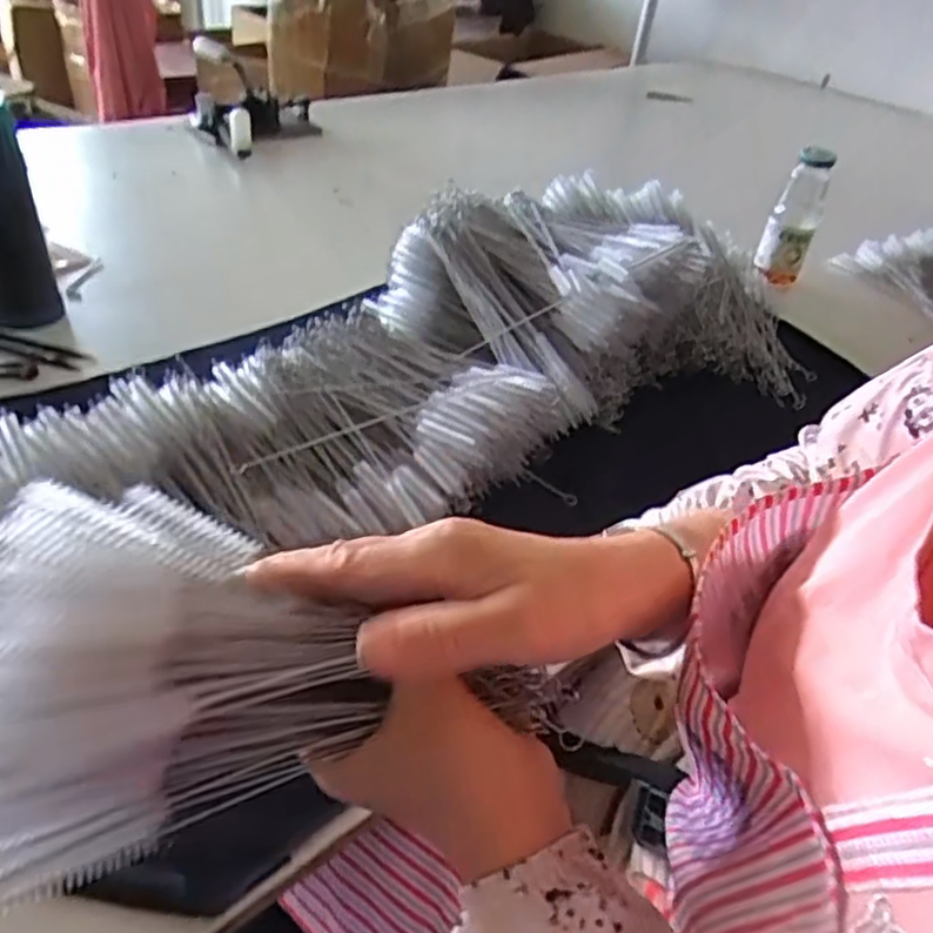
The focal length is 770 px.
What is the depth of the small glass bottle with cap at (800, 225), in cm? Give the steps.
Opposite edges: (822, 147), (768, 282)
Physical size ≈ 18.2 cm
Apparent size = √((822 - 768)² + (282 - 147)²) = 145 px
Depth = focal length · physical size / apparent size = 770 · 18.2 / 145 = 96.6 cm
